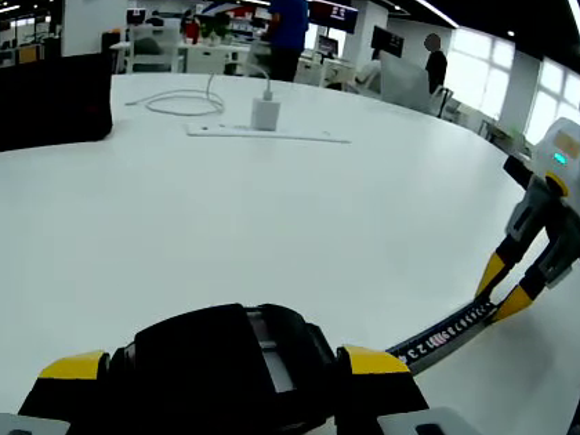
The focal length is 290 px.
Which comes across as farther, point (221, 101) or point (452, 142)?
point (452, 142)

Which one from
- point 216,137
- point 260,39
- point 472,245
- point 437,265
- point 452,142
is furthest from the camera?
point 260,39

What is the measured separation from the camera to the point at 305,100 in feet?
2.624

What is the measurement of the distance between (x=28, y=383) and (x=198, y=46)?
342.0 cm

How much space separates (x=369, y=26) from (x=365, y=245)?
6.678 meters

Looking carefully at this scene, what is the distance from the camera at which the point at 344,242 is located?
271 mm

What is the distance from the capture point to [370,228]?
0.994ft

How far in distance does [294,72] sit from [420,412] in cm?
340.5

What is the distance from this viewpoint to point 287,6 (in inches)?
97.52

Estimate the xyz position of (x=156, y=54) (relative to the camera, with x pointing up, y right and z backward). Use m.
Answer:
(1.622, -1.246, -2.367)

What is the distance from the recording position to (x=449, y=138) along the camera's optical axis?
91.0 centimetres

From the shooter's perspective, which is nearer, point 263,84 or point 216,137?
point 216,137

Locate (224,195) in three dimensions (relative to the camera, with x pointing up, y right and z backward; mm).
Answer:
(22, -66, -292)

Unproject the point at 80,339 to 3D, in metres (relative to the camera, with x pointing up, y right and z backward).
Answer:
(-0.074, -0.119, -0.130)

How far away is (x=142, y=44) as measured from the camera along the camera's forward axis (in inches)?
89.47

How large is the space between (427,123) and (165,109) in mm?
961

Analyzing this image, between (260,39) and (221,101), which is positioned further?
(260,39)

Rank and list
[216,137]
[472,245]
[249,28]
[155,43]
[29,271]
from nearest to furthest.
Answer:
[29,271], [472,245], [216,137], [155,43], [249,28]

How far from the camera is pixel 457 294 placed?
24.4cm

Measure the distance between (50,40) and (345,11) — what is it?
5.283 metres

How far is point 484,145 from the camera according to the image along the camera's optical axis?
1.108m

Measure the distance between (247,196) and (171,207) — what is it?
79 millimetres

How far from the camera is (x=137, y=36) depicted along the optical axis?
2.212 meters
